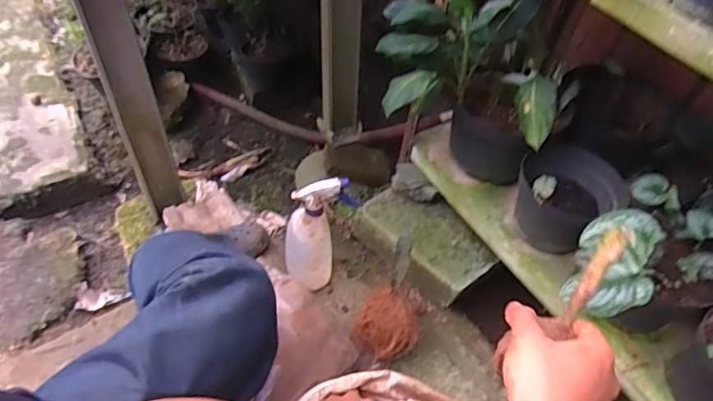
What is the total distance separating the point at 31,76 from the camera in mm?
1293

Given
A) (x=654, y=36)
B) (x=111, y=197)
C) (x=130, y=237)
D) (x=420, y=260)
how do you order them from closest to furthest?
(x=654, y=36) < (x=420, y=260) < (x=130, y=237) < (x=111, y=197)

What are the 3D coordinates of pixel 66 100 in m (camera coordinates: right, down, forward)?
(-0.725, -0.249, 1.268)

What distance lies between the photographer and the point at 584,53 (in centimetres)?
116.3

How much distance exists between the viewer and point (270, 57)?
54.61 inches

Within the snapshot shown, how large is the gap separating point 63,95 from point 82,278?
21.65 inches

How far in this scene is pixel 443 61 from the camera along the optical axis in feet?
2.719

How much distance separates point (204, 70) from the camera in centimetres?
141.2

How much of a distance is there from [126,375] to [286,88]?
42.56 inches

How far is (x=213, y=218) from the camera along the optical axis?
105.3cm

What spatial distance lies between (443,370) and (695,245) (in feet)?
1.452

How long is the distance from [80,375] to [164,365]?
7.5cm

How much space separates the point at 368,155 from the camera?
3.968 feet

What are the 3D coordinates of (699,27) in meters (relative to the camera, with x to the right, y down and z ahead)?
(0.353, -0.178, 0.522)

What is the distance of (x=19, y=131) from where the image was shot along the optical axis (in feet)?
3.835

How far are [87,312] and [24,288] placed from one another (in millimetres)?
126

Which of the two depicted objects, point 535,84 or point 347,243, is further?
point 347,243

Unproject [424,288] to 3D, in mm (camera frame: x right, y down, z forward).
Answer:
(125, 163, 937)

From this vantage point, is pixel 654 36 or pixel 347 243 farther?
pixel 347 243

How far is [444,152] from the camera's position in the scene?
1016mm

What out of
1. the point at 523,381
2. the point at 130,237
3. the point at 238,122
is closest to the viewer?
the point at 523,381

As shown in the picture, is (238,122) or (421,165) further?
(238,122)

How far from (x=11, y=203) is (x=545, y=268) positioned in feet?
3.471
